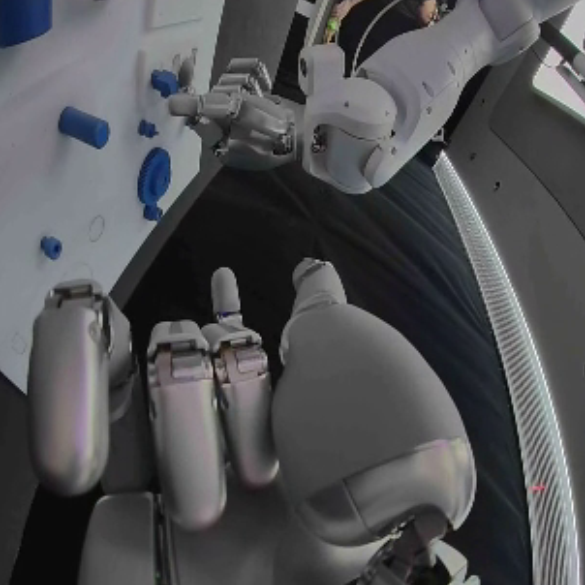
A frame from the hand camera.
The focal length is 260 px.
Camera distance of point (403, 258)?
approx. 1.27 meters
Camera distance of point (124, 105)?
approx. 0.18 meters
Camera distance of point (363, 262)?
approx. 1.08 meters
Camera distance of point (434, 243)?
approx. 1.59 meters
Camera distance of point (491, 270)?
approx. 1.53 meters
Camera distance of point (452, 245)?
approx. 1.76 meters
